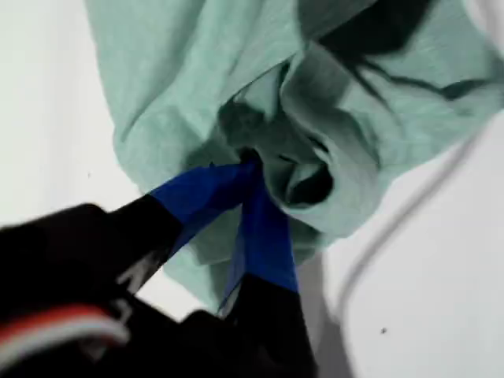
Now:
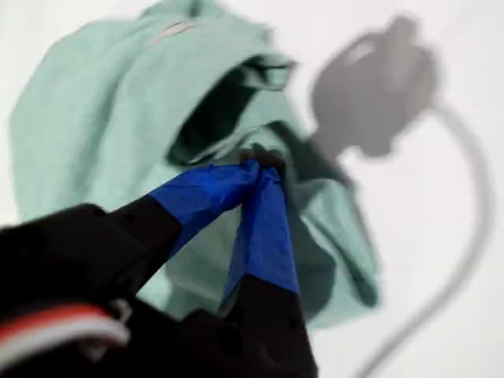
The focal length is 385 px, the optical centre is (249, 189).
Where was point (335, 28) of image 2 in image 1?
out of view
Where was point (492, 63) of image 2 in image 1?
out of view
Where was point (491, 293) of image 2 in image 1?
out of view
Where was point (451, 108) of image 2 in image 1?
out of view
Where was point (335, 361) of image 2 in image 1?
[435, 292]
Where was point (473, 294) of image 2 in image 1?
out of view
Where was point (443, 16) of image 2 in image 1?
out of view
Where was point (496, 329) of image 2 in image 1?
out of view
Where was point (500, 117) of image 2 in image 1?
out of view
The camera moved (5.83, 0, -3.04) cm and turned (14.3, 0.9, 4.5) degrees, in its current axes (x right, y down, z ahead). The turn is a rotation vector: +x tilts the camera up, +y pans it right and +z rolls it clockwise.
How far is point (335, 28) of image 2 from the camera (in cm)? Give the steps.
In image 1: out of view, so can't triangulate
Estimated depth ≈ 23.5 cm
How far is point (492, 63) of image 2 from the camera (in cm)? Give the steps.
In image 1: out of view, so can't triangulate
Estimated depth ≈ 21.4 cm
